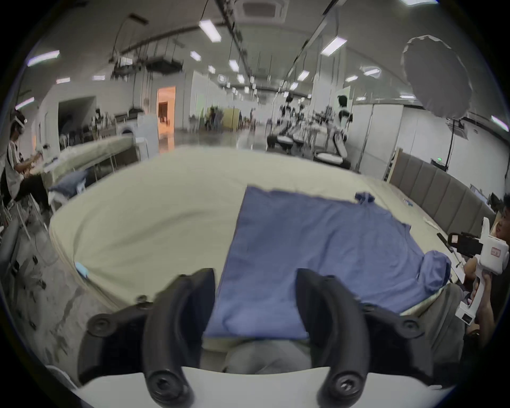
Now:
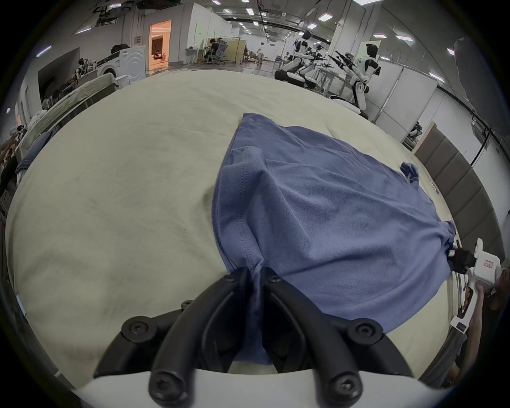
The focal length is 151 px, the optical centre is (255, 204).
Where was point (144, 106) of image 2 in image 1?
[189, 177]
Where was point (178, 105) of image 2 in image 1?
[211, 180]
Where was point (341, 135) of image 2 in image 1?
[303, 189]
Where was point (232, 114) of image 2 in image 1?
[241, 186]
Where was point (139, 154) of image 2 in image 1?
[204, 203]
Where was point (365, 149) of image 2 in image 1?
[321, 193]
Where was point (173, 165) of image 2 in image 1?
[222, 208]
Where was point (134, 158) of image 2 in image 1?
[202, 204]
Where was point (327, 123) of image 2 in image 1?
[295, 183]
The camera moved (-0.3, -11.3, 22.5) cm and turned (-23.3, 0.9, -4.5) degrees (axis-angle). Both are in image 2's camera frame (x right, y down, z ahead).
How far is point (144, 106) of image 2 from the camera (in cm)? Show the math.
In image 1: (189, 177)
Lens distortion: too large to triangulate
Depth ~ 22.1 cm
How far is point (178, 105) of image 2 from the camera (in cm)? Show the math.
In image 1: (211, 180)
Lens distortion: too large to triangulate
Depth ~ 22.9 cm
